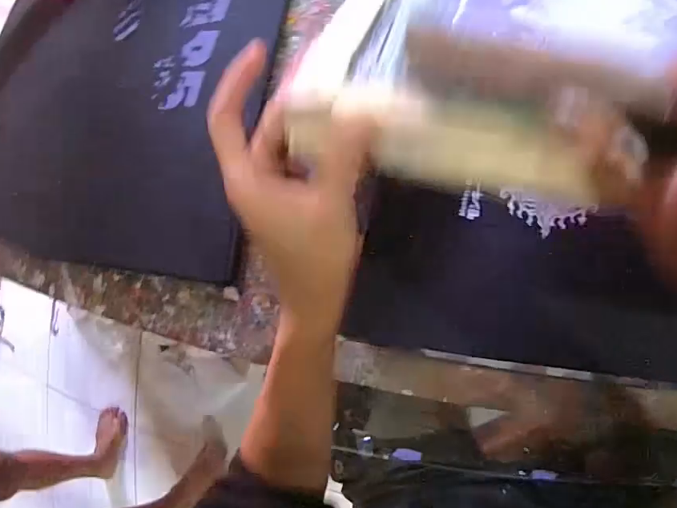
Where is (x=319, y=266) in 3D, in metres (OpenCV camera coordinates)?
(-0.011, 0.007, 0.275)

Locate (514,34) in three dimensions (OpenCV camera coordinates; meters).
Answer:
(0.129, -0.173, 0.339)

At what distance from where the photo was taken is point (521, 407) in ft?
1.50

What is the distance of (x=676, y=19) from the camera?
1.140ft

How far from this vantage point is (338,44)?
267mm

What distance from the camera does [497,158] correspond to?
0.743 feet

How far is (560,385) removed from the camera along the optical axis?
17.72 inches

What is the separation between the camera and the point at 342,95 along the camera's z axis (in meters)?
0.24

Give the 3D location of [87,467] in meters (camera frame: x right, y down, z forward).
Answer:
(-0.764, 0.585, 1.190)

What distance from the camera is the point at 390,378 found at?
489 millimetres

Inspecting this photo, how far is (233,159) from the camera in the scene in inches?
10.69

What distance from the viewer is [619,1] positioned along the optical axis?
368 mm
